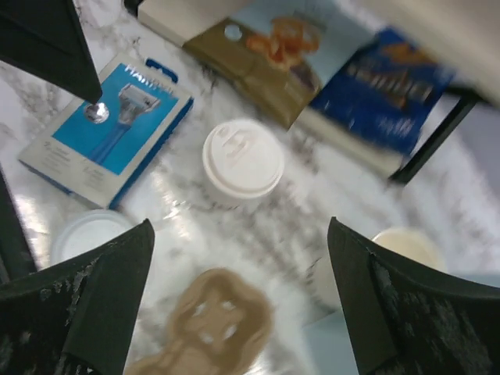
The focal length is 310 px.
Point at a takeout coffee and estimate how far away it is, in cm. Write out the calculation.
Location: (243, 160)
Opposite edges: (203, 165), (284, 158)
Size in pixels = √((284 − 203)² + (165 − 158)²) = 81 px
Actual size ≈ 8.6 cm
Depth = focal length × actual size ÷ size in pixels = 310 × 8.6 ÷ 81 = 32.9 cm
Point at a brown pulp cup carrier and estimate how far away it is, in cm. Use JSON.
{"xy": [215, 329], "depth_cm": 36.5}
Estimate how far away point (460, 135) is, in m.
0.589
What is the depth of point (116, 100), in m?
0.384
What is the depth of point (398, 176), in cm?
48.9
